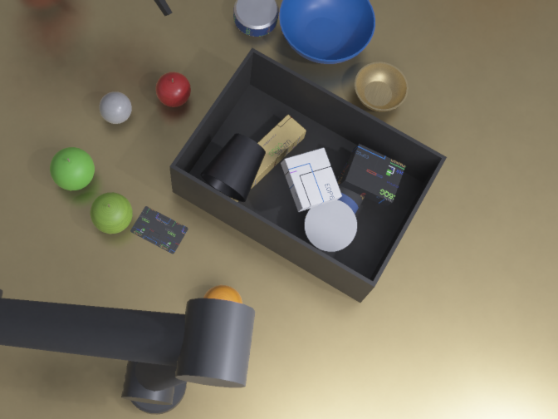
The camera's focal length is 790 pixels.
(1) Work out how far the box located at [310, 179] is from the camera's viewpoint. Report lengths in meters. Answer in JSON.
Solution: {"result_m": 1.30}
(2) Distance of the spot at [227, 223] from camera < 2.5 meters? Answer in JSON.
Solution: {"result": true}
(3) Give an estimate of the distance between the ball located at [115, 107] and the bowl located at [327, 28]. Report lengths in meters. Answer in JSON.
Solution: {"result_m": 0.44}
(4) Please tell me the depth of the bowl located at [327, 28] as seen from the camera. Report lengths in meters. Answer in JSON.
Solution: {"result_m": 1.52}
(5) Camera distance of the ball located at [115, 107], in meters? Answer in JSON.
Solution: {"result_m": 1.37}
(6) How much distance separates the camera from the spot at [439, 314], in meters? Answer in JSON.
Solution: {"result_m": 1.36}
(7) Distance of the spot at [418, 160] from the lens, in meters? Answer in JSON.
Solution: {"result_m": 1.37}
(8) Guess how far the spot at [328, 28] is from the lens. Report lengths in meters. Answer in JSON.
Solution: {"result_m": 1.52}
